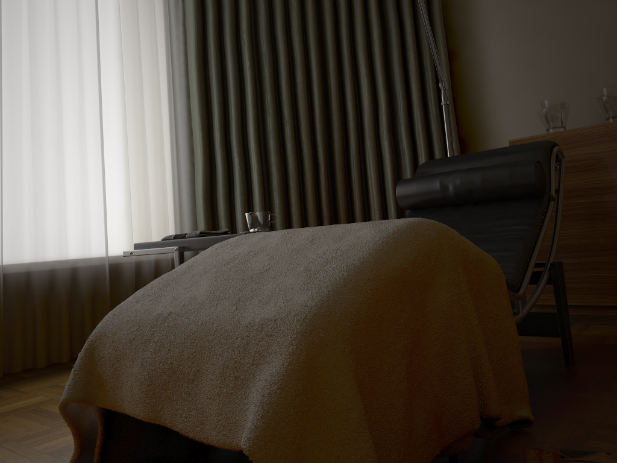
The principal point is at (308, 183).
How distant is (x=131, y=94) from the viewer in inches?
109

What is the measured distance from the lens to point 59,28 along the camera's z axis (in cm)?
249

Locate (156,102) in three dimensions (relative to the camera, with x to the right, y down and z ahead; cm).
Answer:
(-81, -43, 285)

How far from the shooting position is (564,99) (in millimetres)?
2918

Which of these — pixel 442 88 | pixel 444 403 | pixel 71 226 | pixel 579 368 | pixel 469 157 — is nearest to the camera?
pixel 444 403

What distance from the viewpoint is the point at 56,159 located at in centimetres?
239

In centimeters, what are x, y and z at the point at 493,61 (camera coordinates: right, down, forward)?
(110, -73, 317)

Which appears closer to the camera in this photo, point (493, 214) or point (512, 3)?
point (493, 214)

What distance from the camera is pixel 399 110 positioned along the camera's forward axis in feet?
10.1

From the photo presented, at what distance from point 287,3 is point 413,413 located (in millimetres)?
2649

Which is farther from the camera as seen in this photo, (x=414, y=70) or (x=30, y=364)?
(x=414, y=70)

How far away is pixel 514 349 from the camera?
129cm

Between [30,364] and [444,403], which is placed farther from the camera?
[30,364]

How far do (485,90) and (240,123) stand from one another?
1.48 m

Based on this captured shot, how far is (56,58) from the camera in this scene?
2.43 metres

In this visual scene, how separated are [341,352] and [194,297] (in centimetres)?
36

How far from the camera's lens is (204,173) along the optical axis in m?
2.91

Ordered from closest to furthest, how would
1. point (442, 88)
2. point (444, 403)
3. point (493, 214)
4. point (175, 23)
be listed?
point (444, 403), point (493, 214), point (442, 88), point (175, 23)

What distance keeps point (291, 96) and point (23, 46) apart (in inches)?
52.9

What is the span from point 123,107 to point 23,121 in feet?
1.58

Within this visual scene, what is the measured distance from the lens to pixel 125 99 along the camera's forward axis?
2.71 meters

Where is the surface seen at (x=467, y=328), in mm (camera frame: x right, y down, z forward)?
(336, 306, 1126)

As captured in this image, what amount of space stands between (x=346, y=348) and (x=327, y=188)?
7.18 feet
